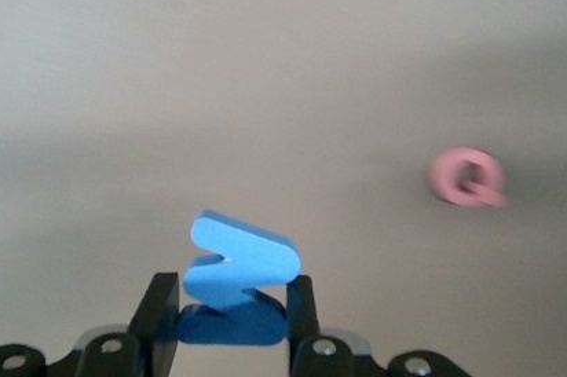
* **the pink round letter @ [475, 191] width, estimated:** 3.9 centimeters.
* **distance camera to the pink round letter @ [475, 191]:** 29.7 centimeters.
